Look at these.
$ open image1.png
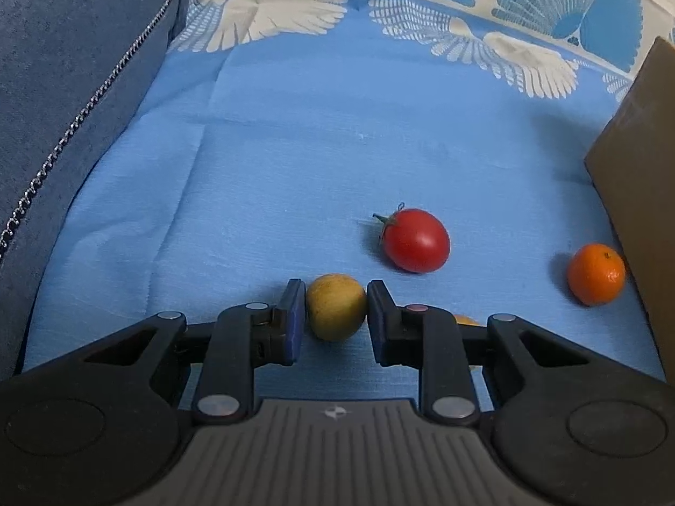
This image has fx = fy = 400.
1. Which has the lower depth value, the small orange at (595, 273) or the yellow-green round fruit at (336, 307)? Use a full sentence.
Of the small orange at (595, 273) and the yellow-green round fruit at (336, 307), the shallower in depth is the yellow-green round fruit.
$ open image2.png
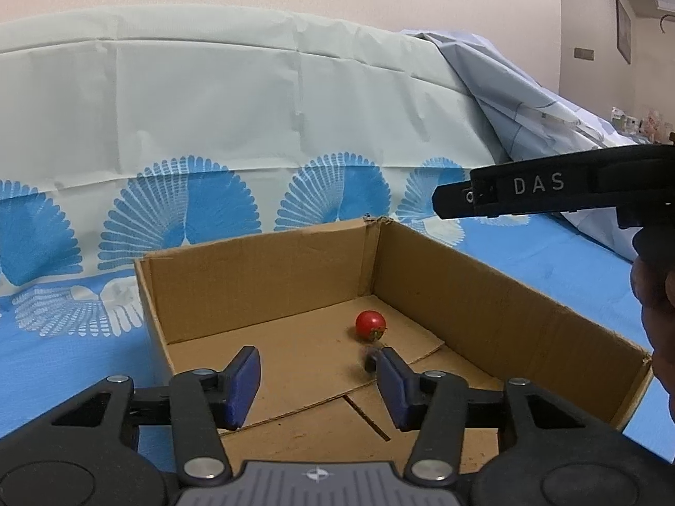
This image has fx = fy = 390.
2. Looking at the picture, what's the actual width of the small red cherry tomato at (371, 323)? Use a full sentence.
Measured across, the small red cherry tomato at (371, 323) comes to 0.035 m.
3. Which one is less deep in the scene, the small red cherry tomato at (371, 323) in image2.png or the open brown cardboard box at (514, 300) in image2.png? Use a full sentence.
Looking at the small red cherry tomato at (371, 323) in image2.png and the open brown cardboard box at (514, 300) in image2.png, what sits nearer the lens is the open brown cardboard box.
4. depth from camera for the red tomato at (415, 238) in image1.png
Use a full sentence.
From where the picture was taken, the red tomato at (415, 238) in image1.png is about 0.190 m away.
